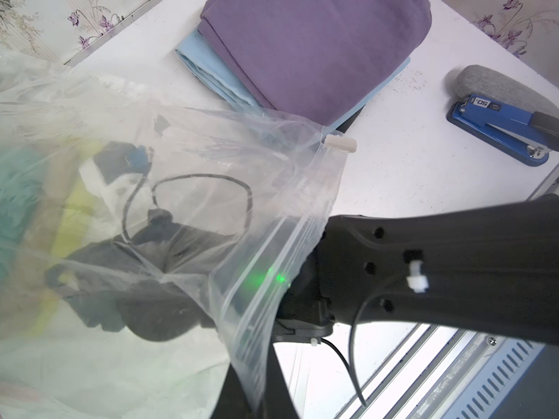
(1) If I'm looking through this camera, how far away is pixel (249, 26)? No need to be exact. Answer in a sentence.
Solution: The depth of pixel (249, 26) is 13 inches.
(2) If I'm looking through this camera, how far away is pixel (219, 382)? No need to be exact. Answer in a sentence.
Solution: The depth of pixel (219, 382) is 11 inches.
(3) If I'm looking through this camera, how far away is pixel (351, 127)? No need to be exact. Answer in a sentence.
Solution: The depth of pixel (351, 127) is 16 inches.
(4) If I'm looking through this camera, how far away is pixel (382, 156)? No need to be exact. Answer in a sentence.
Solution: The depth of pixel (382, 156) is 16 inches.
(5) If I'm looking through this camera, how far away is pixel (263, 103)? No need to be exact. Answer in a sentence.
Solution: The depth of pixel (263, 103) is 13 inches.
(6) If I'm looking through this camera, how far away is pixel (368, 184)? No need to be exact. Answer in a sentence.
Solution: The depth of pixel (368, 184) is 16 inches.
